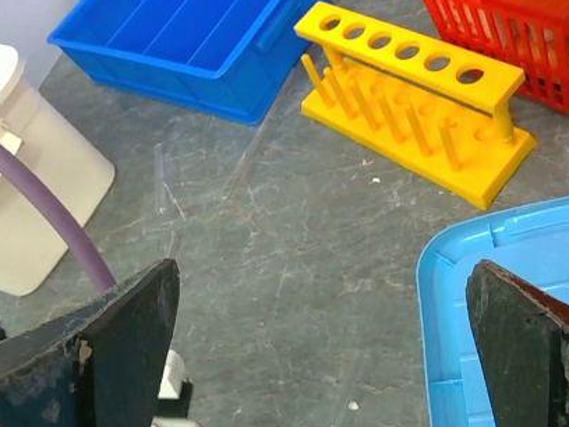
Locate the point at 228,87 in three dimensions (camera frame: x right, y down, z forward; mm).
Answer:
(-57, -129, 565)

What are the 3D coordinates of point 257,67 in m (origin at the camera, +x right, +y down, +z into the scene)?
(-0.028, -0.155, 0.585)

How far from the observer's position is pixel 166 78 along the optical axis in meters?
0.634

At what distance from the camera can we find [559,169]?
43.1 cm

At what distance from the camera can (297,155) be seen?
56.4 cm

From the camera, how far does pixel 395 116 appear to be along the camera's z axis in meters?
0.515

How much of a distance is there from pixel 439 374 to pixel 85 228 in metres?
0.442

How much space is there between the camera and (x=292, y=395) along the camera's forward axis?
0.437 meters

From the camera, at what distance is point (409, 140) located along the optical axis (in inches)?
19.47

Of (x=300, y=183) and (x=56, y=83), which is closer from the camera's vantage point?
(x=300, y=183)

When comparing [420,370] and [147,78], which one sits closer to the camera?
[420,370]

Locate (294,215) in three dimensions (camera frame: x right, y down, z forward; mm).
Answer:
(11, 2, 527)

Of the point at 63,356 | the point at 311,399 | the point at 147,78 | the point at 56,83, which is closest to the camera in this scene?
the point at 63,356

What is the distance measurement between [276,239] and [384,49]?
0.651 feet

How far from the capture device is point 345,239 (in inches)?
19.24

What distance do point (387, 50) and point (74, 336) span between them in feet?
1.348

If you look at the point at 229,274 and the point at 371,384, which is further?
the point at 229,274

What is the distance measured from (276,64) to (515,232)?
1.067ft

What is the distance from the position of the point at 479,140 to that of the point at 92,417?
0.430m

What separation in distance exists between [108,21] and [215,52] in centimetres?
23.5

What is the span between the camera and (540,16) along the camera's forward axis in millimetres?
364

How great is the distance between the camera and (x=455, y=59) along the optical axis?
0.418 m

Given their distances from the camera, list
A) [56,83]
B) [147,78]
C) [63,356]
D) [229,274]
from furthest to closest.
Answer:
[56,83] → [147,78] → [229,274] → [63,356]
